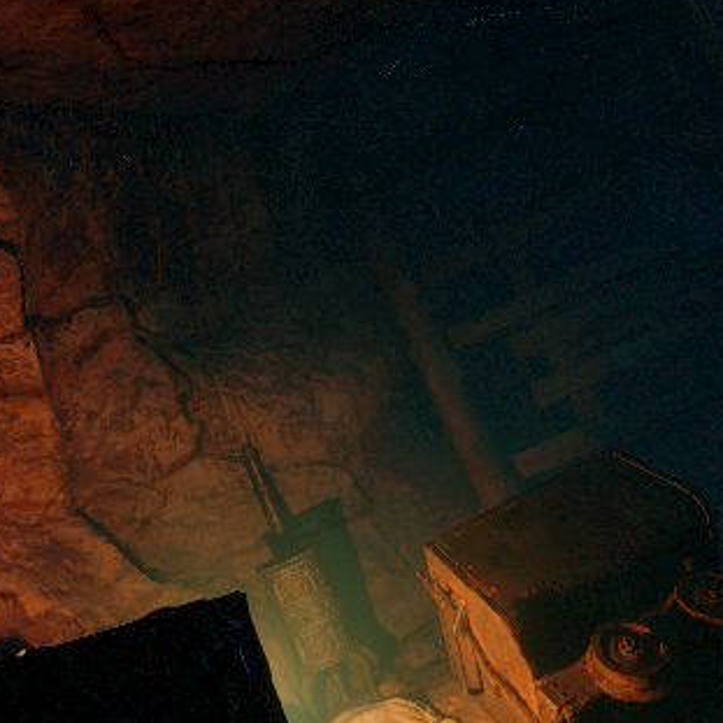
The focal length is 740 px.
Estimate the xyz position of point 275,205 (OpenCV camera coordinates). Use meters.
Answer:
(-0.90, -1.62, 7.49)

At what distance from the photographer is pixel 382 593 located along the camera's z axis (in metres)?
7.45

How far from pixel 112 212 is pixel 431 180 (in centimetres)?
343

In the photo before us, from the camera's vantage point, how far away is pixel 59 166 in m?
5.65

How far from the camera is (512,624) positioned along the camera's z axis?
3981mm

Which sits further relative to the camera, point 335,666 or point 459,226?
point 459,226

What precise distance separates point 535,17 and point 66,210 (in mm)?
4510

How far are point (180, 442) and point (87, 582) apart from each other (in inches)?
55.0

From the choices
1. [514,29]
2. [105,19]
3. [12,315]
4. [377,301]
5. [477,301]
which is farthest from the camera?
[477,301]

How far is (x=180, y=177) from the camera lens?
6.62 metres

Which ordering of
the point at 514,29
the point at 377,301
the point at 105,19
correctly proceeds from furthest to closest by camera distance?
the point at 377,301
the point at 514,29
the point at 105,19

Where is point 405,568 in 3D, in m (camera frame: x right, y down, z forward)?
(0.41, 2.01, 7.68)

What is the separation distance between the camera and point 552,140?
8310 mm

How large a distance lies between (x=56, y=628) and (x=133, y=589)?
808 mm

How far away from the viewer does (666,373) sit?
8.04 meters

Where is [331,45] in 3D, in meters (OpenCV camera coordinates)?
(-0.26, -2.68, 6.03)

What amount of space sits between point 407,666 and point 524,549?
268 centimetres

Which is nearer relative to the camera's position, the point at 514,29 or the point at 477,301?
the point at 514,29

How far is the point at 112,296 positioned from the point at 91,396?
93 cm

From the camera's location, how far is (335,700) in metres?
6.60

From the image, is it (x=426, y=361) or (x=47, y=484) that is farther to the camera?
(x=426, y=361)

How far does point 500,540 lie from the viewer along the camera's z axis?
4.51 metres

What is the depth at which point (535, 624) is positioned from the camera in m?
4.09
